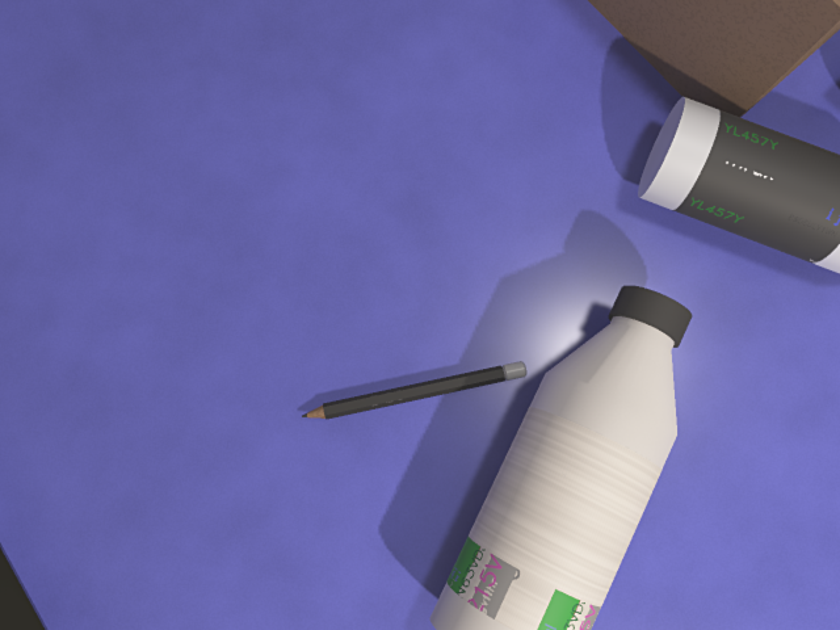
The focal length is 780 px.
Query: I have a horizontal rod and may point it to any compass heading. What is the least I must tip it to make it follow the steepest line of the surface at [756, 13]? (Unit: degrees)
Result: 90°
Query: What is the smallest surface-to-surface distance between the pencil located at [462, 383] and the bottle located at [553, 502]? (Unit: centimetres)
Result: 1.2 centimetres
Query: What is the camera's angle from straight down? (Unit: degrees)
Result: 8°
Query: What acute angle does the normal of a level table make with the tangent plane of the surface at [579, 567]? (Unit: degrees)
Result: 71°
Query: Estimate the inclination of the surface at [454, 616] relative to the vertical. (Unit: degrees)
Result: 37°
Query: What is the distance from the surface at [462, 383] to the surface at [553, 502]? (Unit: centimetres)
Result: 7.2 centimetres
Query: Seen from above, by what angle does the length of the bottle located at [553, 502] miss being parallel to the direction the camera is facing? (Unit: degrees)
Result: 26°
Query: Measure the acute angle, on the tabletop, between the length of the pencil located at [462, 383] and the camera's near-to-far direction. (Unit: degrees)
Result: 77°
